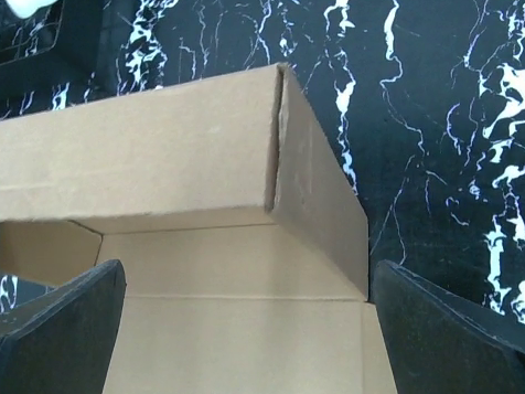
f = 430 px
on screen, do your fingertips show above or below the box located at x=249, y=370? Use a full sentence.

In the picture, the fingertips are above the box located at x=249, y=370.

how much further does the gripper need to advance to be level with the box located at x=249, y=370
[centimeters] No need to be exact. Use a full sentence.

Depth-wise, along the approach, the box located at x=249, y=370 lies in front of the fingers by 4 centimetres.

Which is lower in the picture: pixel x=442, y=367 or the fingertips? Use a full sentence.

Pixel x=442, y=367 is lower in the picture.

